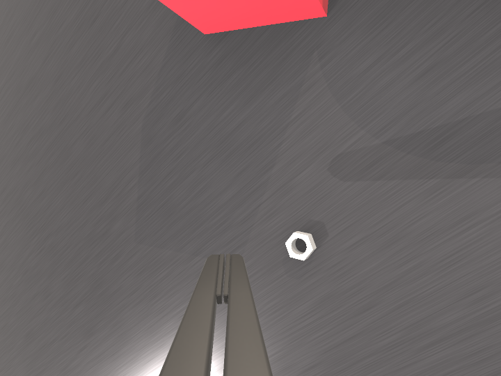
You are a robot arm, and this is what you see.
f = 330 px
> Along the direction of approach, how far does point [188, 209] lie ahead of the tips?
45 millimetres.
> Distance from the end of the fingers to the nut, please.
31 millimetres.
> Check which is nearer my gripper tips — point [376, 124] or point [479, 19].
Point [376, 124].
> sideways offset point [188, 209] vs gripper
20 millimetres left.
